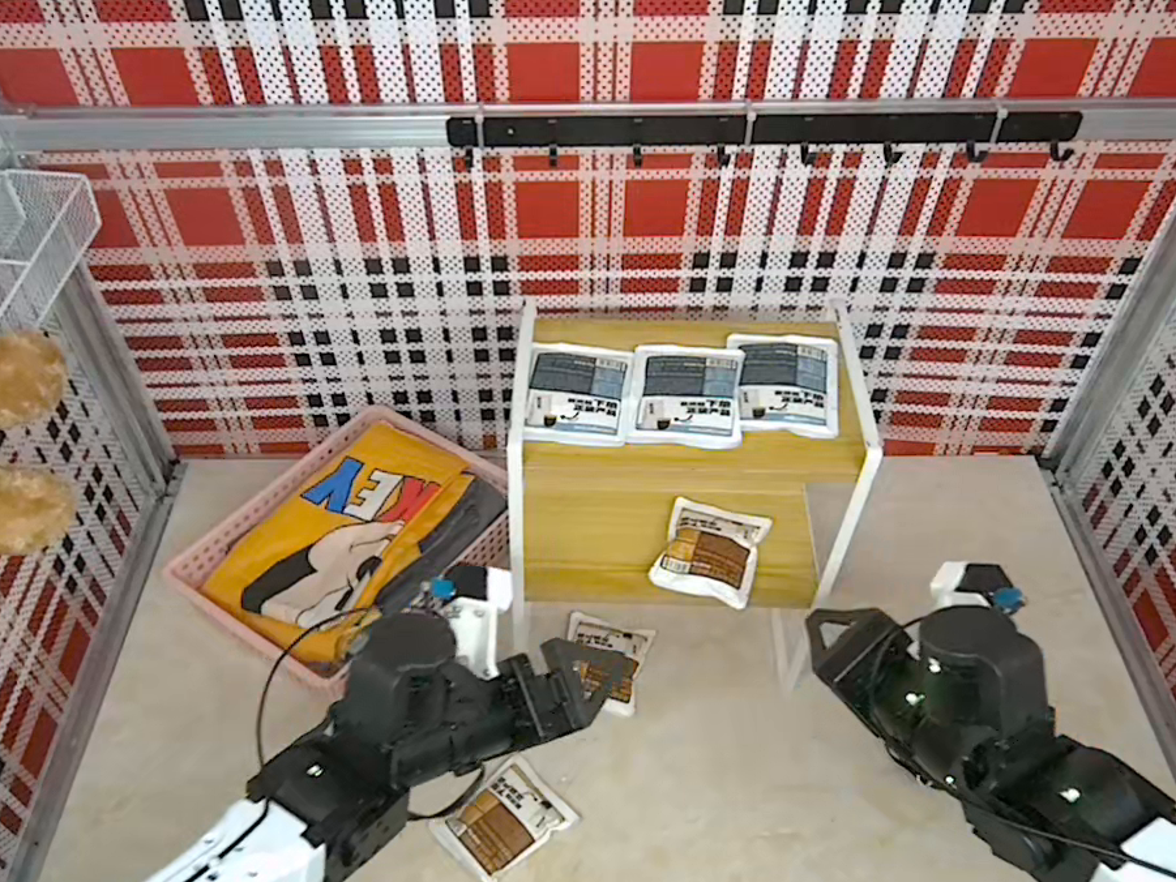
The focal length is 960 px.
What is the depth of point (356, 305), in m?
1.11
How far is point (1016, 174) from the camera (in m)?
0.98
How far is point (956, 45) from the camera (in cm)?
88.2
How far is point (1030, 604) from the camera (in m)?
0.68
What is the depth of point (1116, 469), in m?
1.18
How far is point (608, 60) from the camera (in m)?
0.89
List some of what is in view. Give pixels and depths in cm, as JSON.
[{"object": "white wire basket", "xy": [4, 248], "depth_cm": 90.0}]
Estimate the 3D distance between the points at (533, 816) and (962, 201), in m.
0.78
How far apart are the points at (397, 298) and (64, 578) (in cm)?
48.9
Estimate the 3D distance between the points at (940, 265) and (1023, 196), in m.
0.11
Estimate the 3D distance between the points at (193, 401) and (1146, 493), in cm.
116.8
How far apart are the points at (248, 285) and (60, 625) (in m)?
0.43
